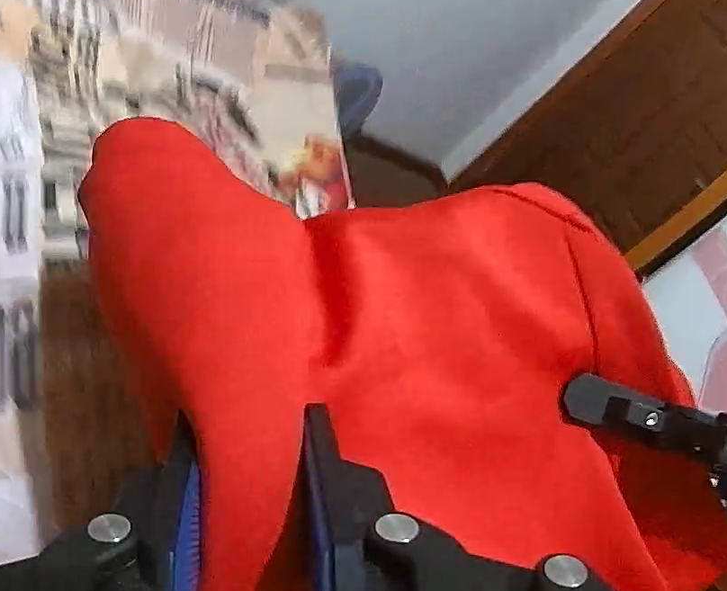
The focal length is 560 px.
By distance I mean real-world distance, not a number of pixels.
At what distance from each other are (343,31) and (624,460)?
163.5cm

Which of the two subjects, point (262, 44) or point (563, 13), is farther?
point (563, 13)

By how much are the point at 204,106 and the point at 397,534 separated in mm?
526

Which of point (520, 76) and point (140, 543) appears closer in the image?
point (140, 543)

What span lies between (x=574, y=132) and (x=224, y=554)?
214.5cm

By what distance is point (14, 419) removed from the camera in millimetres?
210

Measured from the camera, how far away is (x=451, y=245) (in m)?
0.197

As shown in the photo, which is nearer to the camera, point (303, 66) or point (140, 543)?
point (140, 543)

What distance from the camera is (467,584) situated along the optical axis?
67 mm

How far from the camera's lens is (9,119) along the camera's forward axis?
0.265 metres

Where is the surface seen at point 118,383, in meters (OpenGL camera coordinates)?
(-0.119, -0.044, -0.249)

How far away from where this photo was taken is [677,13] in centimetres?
163.8

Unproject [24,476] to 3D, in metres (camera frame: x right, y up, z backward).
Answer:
(-0.145, -0.082, -0.200)

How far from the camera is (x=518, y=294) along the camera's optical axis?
0.198 m

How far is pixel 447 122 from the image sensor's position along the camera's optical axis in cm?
215.4

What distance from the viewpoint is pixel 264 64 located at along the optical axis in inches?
24.42

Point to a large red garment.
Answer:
(390,317)

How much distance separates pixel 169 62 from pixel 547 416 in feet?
1.623
